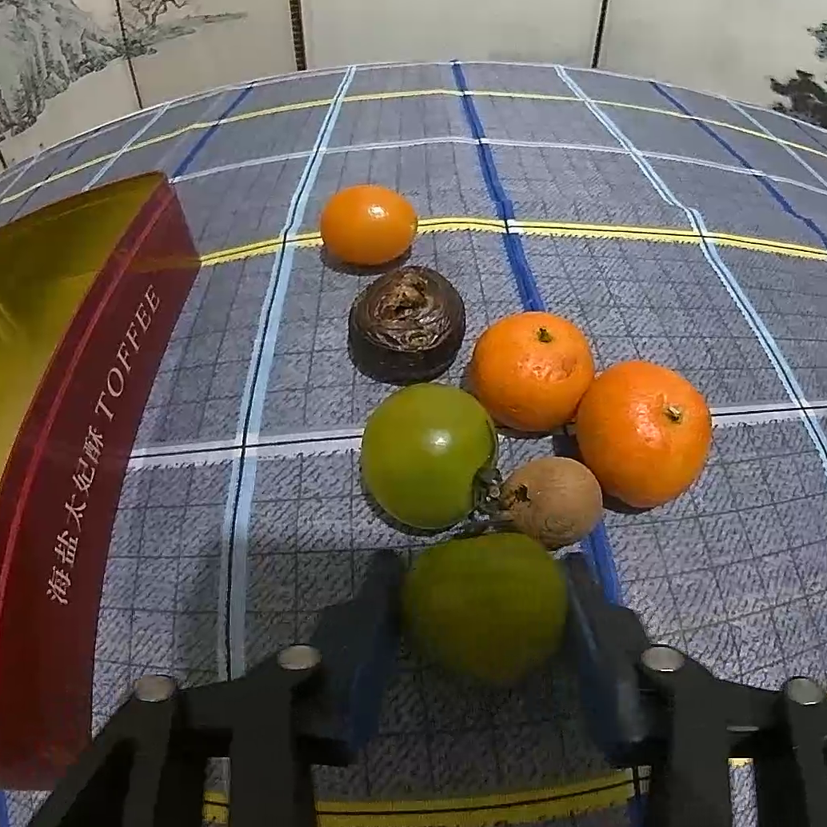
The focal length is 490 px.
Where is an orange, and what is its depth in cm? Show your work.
Position in the image: (642, 426)
Opposite edges: (602, 372), (685, 489)
Apparent span = √((685 - 602)² + (489 - 372)²) = 143 px
True span ≈ 3.8 cm
Distance = focal length × true span / apparent span = 490 × 3.8 / 143 = 13.0 cm
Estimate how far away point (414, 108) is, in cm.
30.4
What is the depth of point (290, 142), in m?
0.27
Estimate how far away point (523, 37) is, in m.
0.61
